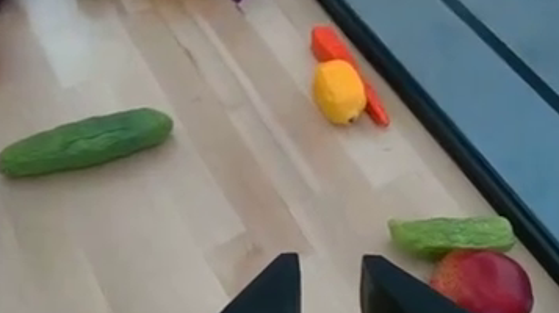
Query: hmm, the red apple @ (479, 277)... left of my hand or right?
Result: right
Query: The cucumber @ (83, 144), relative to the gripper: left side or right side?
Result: left
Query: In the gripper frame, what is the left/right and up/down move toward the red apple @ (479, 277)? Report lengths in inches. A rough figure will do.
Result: 6 in to the right; 6 in down
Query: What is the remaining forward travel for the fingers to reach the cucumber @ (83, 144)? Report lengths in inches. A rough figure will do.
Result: 14 in
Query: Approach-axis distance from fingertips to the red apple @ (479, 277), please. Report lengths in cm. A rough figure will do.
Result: 27 cm
